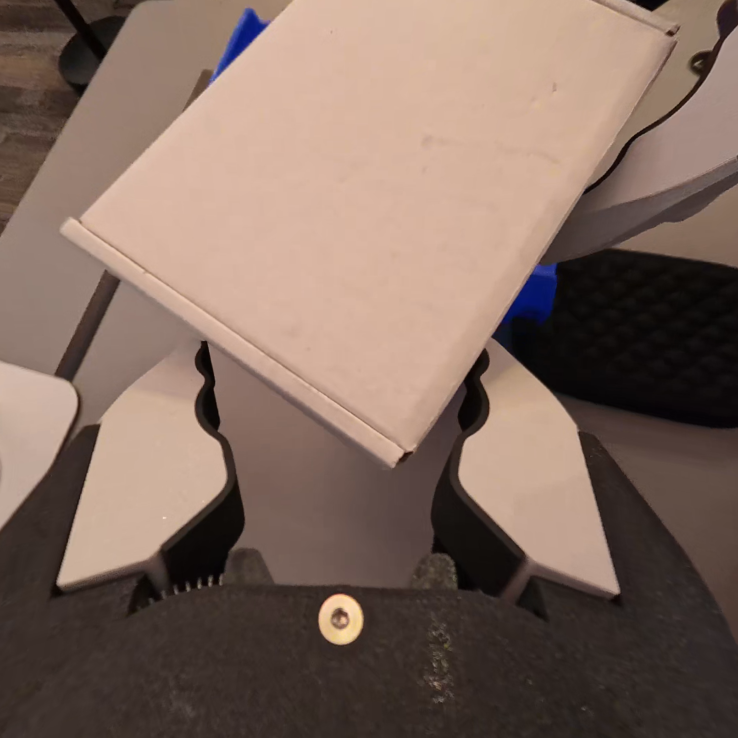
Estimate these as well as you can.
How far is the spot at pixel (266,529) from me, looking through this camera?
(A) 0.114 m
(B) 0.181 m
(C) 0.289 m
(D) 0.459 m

(C)

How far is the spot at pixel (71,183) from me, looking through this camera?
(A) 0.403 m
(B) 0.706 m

(A)

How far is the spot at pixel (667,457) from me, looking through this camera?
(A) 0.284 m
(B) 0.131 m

(A)

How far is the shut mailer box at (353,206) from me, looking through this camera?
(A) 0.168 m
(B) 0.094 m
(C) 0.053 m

(B)

